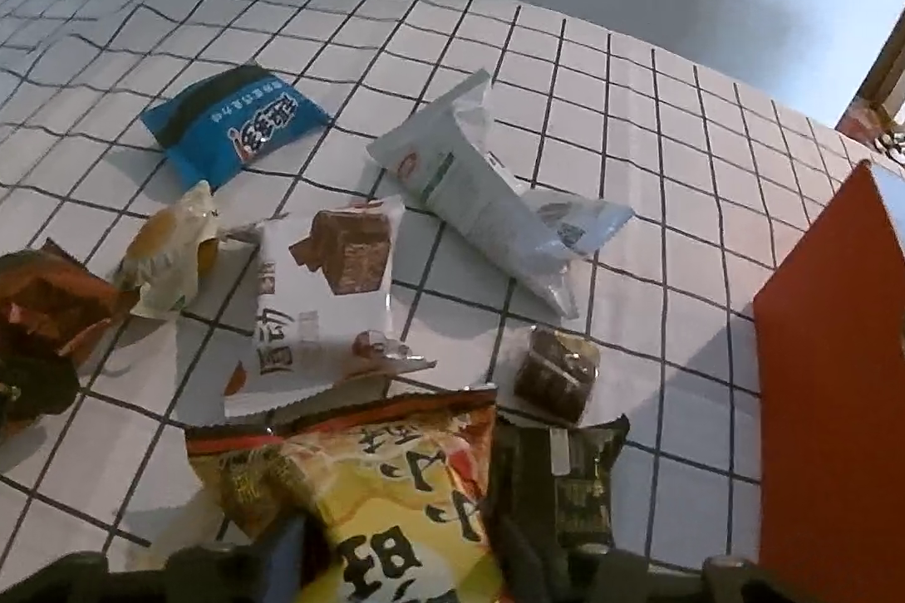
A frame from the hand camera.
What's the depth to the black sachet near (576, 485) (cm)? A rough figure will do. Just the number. 21
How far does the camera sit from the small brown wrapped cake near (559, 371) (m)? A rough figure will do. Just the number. 0.23
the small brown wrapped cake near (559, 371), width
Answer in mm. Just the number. 31
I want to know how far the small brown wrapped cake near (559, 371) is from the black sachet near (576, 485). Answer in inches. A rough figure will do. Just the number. 2
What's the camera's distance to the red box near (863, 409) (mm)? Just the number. 187
